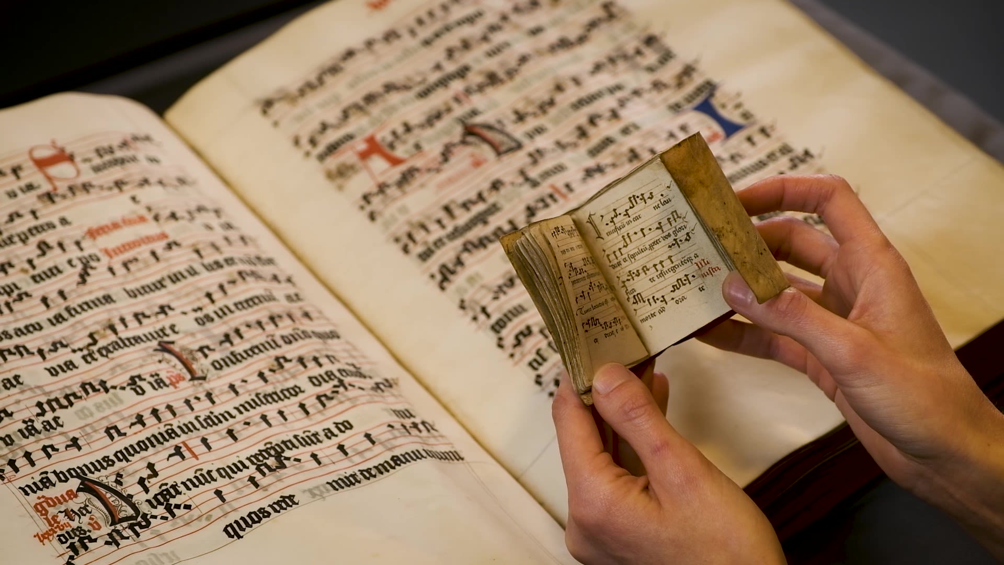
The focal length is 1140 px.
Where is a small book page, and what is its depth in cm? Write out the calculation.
Position in the image: (654, 256)
Opposite edges: (620, 182), (693, 331)
Apparent size = sqrt((693 - 620)**2 + (331 - 182)**2) = 166 px
Real size ~ 6.6 cm
Depth = focal length * real size / apparent size = 1140 * 6.6 / 166 = 45.3 cm
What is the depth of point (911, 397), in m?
0.440
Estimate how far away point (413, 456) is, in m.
0.511
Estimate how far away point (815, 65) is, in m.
0.659
